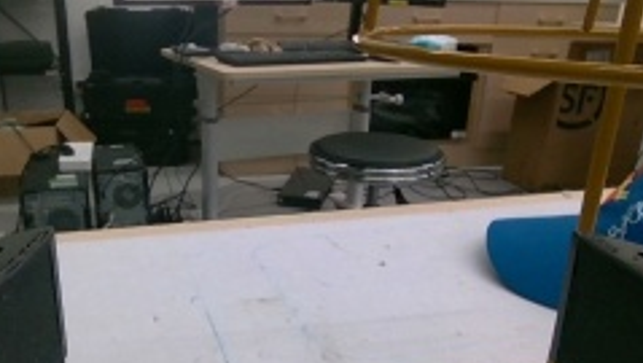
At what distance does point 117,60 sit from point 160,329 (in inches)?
112.81

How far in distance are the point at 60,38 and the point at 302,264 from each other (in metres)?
2.939

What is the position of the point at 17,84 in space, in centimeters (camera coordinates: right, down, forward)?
(-162.9, -52.4, 298.2)

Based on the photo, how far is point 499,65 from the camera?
0.127 metres

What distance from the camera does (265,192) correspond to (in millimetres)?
2545

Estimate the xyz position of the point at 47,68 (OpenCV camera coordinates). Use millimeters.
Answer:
(-1423, -589, 2910)

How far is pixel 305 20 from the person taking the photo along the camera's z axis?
2.700 meters

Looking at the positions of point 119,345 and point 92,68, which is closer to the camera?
point 119,345

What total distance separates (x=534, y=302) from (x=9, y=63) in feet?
9.882

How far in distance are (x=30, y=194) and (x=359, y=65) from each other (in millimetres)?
956

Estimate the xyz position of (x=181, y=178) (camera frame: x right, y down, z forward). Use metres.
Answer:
(-0.667, -0.012, 2.714)

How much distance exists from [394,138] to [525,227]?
3.606ft

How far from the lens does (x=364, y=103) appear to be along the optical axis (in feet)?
7.228

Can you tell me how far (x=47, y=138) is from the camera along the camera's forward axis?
2372mm

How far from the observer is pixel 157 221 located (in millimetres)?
2102

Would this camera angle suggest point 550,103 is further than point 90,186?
Yes

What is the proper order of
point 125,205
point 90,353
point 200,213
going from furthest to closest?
point 200,213
point 125,205
point 90,353

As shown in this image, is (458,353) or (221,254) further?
(221,254)

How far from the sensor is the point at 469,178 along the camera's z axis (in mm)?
3047

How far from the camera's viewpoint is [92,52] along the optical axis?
2947 millimetres

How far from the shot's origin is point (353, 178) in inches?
52.12

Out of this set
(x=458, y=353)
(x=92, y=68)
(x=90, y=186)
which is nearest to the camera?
(x=458, y=353)

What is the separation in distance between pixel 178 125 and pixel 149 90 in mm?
221
